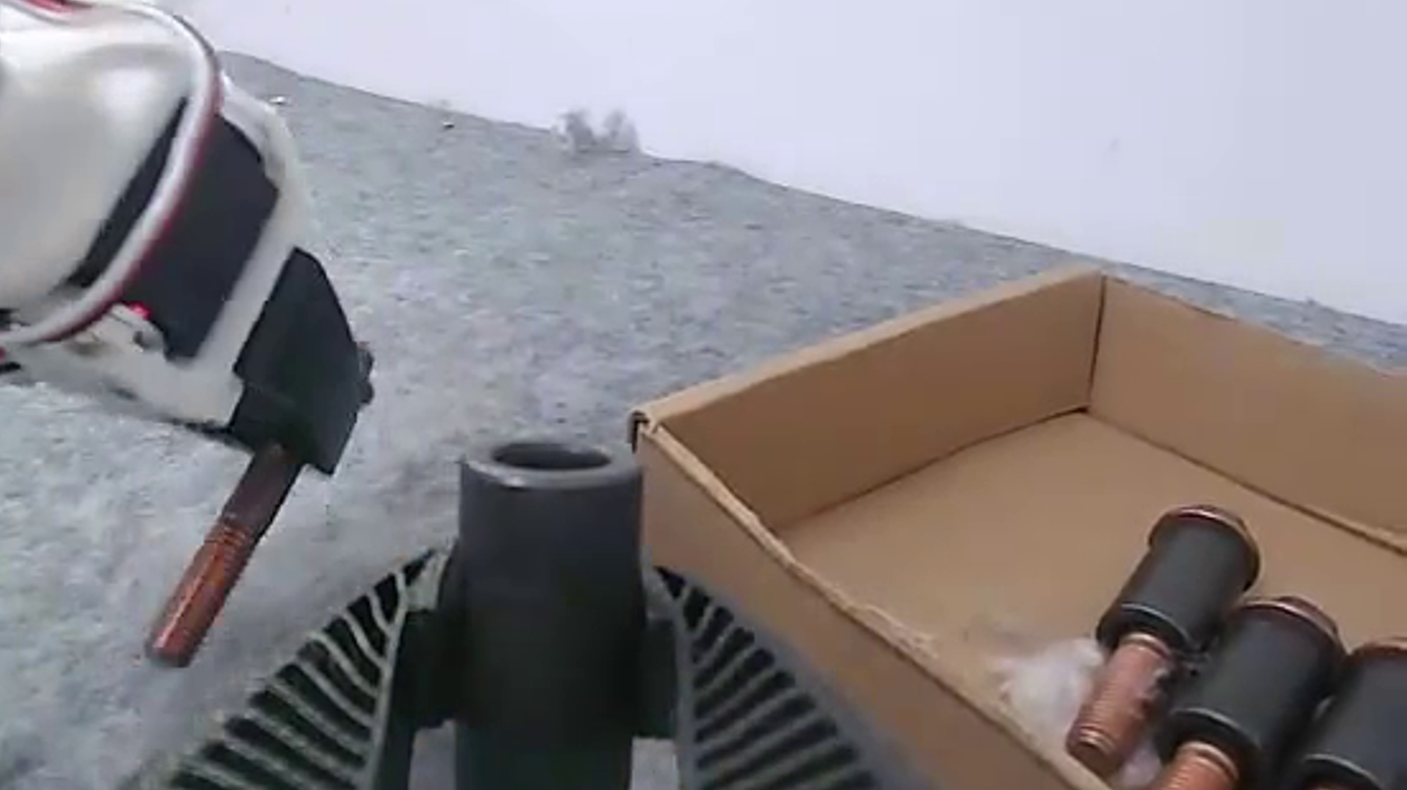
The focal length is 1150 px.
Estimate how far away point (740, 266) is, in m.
0.446
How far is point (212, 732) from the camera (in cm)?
9.2
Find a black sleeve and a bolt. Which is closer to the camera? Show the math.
Black sleeve: at (544, 661), depth ≈ 11.5 cm
Bolt: at (228, 556), depth ≈ 21.7 cm
Comparison: 11.5 < 21.7
Closer: black sleeve
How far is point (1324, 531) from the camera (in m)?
0.275
